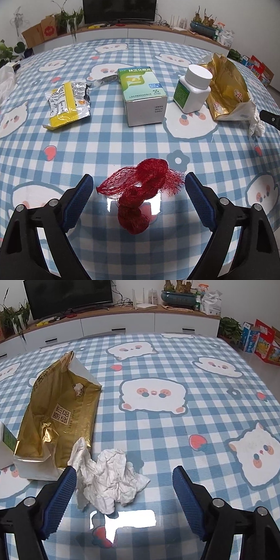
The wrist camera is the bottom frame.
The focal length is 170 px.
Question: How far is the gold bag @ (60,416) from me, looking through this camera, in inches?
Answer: Close to 7.2 inches.

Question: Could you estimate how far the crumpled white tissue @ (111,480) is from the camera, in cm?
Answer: Roughly 13.8 centimeters from the viewpoint.

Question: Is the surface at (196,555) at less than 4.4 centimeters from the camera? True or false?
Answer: false

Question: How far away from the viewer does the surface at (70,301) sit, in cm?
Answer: I'd say 103.1 centimeters.

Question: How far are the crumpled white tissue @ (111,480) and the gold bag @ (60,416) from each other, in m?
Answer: It's about 0.103 meters.

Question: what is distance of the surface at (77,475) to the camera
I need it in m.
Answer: Maybe 0.123 meters.

